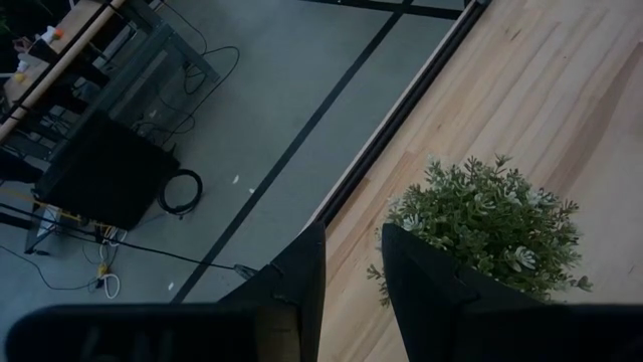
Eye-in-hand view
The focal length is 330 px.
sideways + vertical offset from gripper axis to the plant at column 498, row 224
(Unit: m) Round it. It's 0.13 metres to the right and 0.07 metres down.
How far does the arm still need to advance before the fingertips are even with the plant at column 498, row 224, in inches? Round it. 6 inches along the approach axis.
